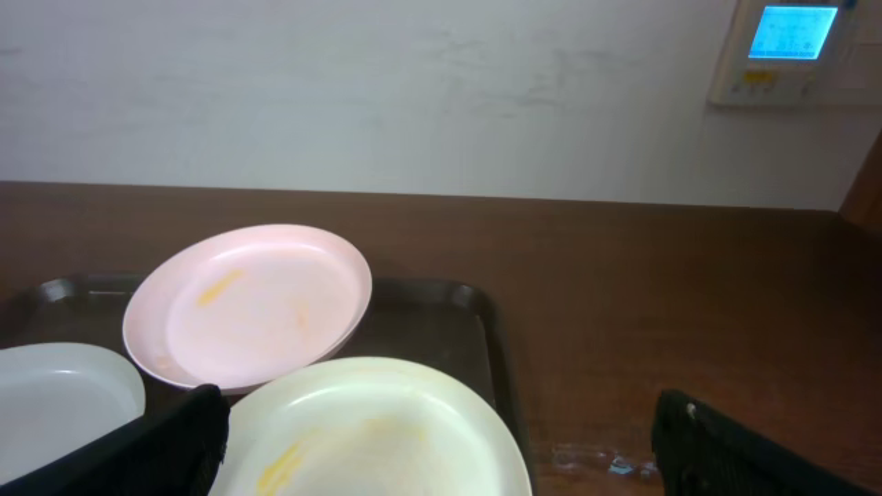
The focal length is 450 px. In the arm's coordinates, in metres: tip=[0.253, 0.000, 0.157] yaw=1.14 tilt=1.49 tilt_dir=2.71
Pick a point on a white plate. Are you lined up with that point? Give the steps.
White plate: at (72, 386)
Going straight down, the gripper lands: below the image
Offset right in the image ≈ -0.252 m
Offset up in the image ≈ 0.156 m
Image right, in the arm's axes = (cos(yaw), sin(yaw)) = (cos(1.14), sin(1.14)) = (0.418, 0.909)
Image up, in the arm's axes = (-sin(yaw), cos(yaw)) = (-0.909, 0.418)
Move = offset right × image right + offset up × image up = -0.252 × (0.418, 0.909) + 0.156 × (-0.909, 0.418) = (-0.247, -0.164) m
Goal = tip + move = (0.253, 0.000) + (-0.247, -0.164) = (0.006, -0.164) m
Length of the move = √((-0.247)² + (-0.164)²) = 0.296 m
Lined up (within 0.02 m)? 0.296 ≥ 0.02, so no
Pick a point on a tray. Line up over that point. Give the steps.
Tray: at (430, 323)
Going straight down, the gripper lands: below the image
Offset right in the image ≈ -0.002 m
Offset up in the image ≈ 0.239 m
Image right, in the arm's axes = (cos(yaw), sin(yaw)) = (cos(1.14), sin(1.14)) = (0.418, 0.909)
Image up, in the arm's axes = (-sin(yaw), cos(yaw)) = (-0.909, 0.418)
Move = offset right × image right + offset up × image up = -0.002 × (0.418, 0.909) + 0.239 × (-0.909, 0.418) = (-0.218, 0.098) m
Goal = tip + move = (0.253, 0.000) + (-0.218, 0.098) = (0.035, 0.098) m
Length of the move = √((-0.218)² + 0.098²) = 0.239 m
Lined up before the move (within 0.02 m)? 0.239 ≥ 0.02, so no
